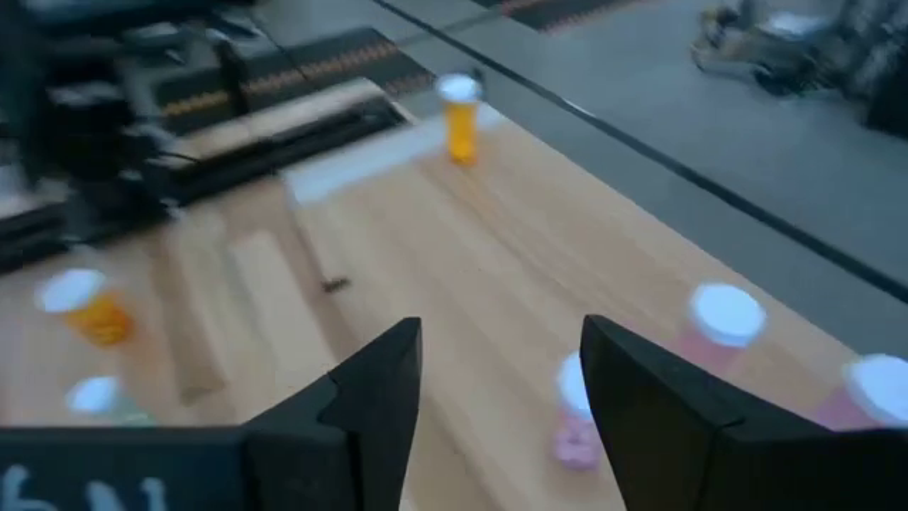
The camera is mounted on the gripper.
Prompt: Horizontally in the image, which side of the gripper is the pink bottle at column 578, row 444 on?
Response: right

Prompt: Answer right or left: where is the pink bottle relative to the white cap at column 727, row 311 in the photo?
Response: left

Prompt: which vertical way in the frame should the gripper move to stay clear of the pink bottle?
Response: up

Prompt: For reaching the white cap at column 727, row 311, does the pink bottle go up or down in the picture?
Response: up

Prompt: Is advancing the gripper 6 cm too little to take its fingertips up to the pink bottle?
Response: Yep.

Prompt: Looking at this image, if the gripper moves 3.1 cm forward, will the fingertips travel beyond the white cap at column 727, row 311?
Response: Nope.

